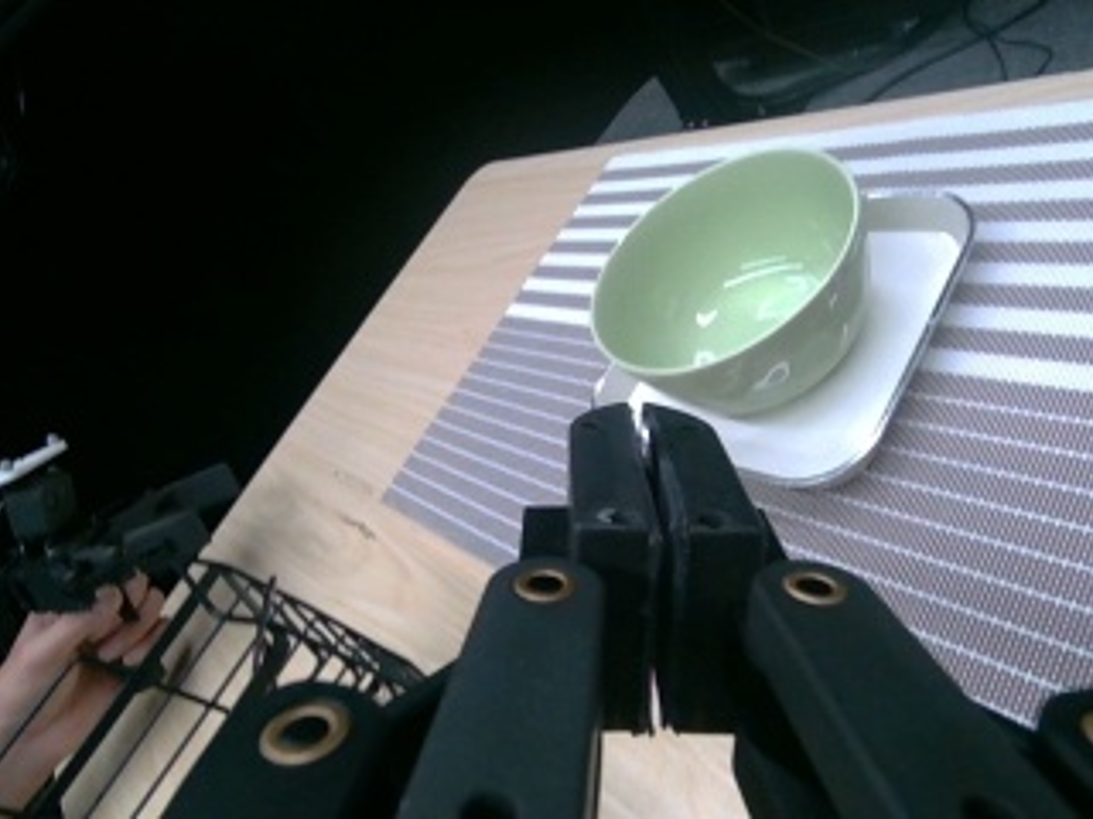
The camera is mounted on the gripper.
Width across the bowl located at <729, 302>, please.
1. 55.9 centimeters 2. 5.3 centimeters 3. 25.5 centimeters 4. 11.7 centimeters
-> 4.
How far is the bowl located at <729, 302> from where the picture was taken?
1. 36.2 centimeters 2. 52.2 centimeters
-> 1.
